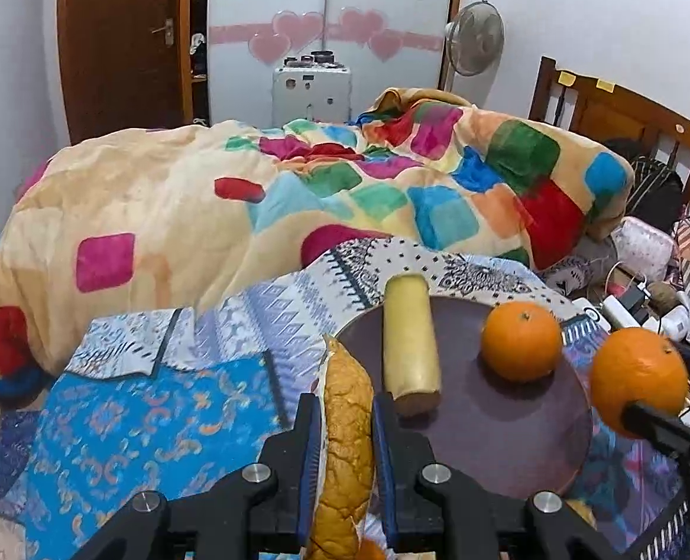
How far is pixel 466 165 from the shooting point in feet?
2.381

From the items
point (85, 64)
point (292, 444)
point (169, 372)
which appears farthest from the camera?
point (85, 64)

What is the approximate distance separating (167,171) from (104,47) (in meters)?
2.019

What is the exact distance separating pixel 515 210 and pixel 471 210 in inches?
3.48

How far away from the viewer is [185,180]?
546 mm

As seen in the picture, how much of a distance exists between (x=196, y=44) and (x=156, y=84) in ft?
1.955

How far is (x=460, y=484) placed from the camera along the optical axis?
68mm

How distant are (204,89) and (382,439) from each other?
1986 millimetres

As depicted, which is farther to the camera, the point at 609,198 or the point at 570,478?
the point at 609,198

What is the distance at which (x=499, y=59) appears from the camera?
154.0cm

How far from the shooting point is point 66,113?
1701mm

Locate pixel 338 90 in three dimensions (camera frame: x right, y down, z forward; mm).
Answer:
(-31, -857, 1480)

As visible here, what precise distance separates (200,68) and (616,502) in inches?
81.79

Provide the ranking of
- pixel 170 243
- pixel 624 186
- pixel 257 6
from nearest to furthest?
pixel 170 243 → pixel 624 186 → pixel 257 6

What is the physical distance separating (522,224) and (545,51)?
1355mm

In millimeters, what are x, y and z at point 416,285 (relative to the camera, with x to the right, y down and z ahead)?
(53, 4, 268)

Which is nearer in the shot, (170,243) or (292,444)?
(292,444)

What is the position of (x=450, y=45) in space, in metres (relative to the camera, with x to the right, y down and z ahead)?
(0.471, -1.083, 1.359)

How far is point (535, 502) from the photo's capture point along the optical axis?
2.32 inches

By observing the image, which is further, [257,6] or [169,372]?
[257,6]

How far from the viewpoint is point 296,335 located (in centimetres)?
36.4

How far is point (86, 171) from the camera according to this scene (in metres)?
0.484

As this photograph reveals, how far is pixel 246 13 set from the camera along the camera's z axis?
4.674 feet
